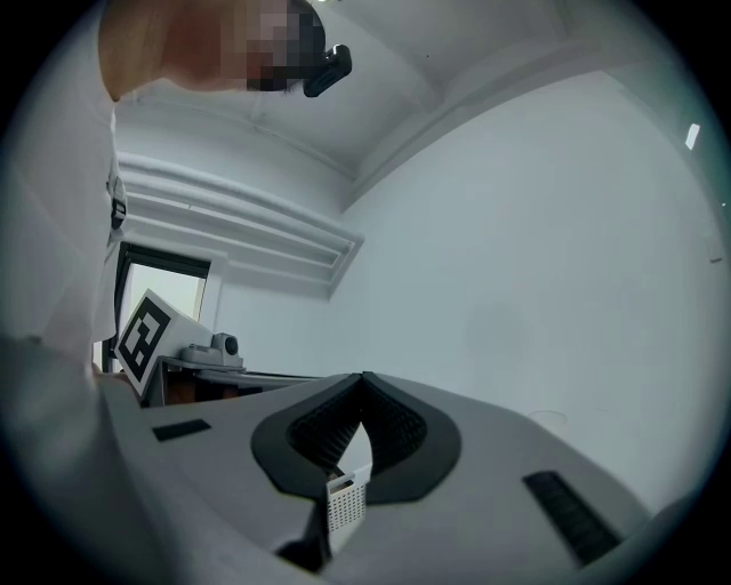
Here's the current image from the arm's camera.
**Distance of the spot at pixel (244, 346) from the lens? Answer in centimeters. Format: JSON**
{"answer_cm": 108.8}

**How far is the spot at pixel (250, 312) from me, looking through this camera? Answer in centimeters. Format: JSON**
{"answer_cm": 115.8}

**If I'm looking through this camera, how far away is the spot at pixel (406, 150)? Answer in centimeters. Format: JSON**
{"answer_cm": 131.0}

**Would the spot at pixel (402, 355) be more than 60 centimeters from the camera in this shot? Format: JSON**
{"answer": true}

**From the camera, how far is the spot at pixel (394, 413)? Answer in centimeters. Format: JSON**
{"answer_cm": 7.3}

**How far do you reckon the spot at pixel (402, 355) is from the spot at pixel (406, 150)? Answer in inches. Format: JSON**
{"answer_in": 67.1}

